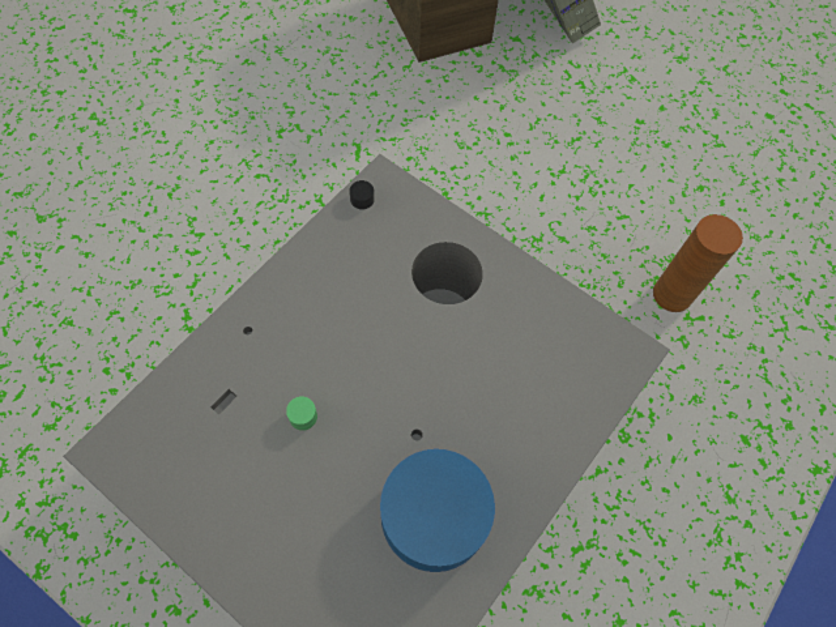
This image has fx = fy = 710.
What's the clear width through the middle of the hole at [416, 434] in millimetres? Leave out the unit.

5

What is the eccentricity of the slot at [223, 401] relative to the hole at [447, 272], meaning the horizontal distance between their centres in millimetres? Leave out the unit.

118

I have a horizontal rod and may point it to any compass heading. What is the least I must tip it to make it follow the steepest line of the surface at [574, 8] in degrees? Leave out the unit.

90

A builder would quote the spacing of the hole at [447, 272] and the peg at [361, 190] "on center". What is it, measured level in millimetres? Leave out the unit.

58

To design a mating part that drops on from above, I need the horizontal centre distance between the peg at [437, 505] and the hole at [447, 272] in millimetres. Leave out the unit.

113

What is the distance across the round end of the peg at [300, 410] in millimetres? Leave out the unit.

12

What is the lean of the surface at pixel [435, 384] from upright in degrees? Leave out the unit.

90

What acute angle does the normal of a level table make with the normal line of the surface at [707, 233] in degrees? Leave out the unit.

0

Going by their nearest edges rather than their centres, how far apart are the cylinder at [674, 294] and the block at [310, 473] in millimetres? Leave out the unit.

54

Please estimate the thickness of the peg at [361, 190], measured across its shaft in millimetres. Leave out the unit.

12

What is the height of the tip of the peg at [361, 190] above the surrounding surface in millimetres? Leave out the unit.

8

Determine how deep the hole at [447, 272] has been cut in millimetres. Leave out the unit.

49

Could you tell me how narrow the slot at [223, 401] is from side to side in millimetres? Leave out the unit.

5

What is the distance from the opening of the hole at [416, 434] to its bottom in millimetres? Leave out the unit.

8

